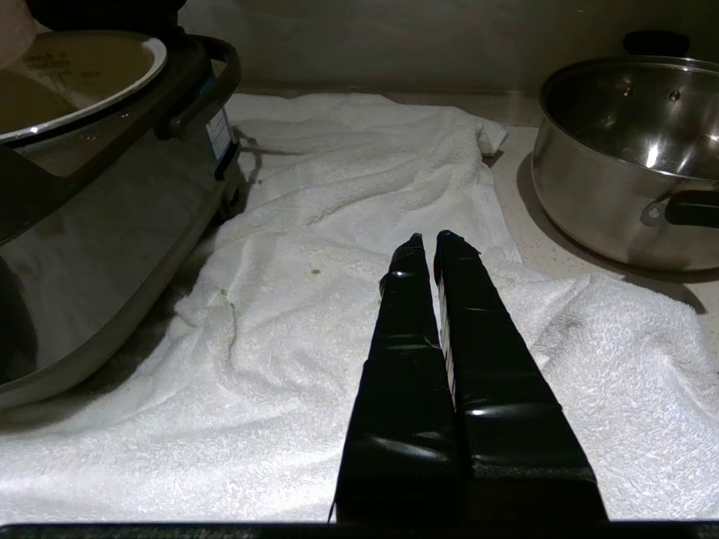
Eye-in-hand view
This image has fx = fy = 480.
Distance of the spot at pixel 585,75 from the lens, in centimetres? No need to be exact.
About 49 cm.
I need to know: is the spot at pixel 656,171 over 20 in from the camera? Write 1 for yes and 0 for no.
0
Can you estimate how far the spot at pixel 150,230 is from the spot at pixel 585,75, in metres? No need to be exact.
About 0.45 m.
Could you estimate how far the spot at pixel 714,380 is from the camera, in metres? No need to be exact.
About 0.28 m.
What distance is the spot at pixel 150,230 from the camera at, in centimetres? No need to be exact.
About 37 cm.
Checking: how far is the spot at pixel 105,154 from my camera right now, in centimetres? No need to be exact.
About 32 cm.
